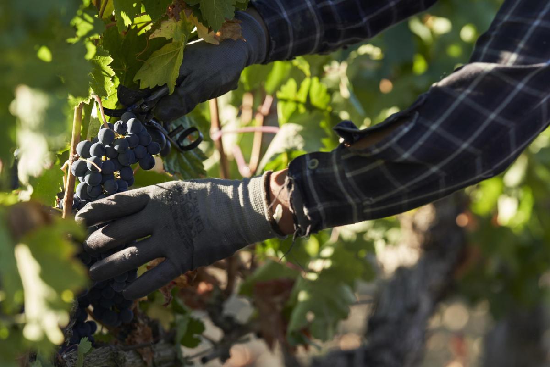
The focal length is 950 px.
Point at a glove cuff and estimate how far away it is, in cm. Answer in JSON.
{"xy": [255, 210], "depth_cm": 107.4}
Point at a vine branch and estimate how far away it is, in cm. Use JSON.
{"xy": [72, 158], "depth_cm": 98.0}
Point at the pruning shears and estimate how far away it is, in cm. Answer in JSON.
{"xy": [149, 120], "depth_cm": 103.1}
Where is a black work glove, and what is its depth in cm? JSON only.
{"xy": [175, 228], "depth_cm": 103.1}
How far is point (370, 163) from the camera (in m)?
1.08
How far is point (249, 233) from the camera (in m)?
1.07
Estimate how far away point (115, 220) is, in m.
1.00
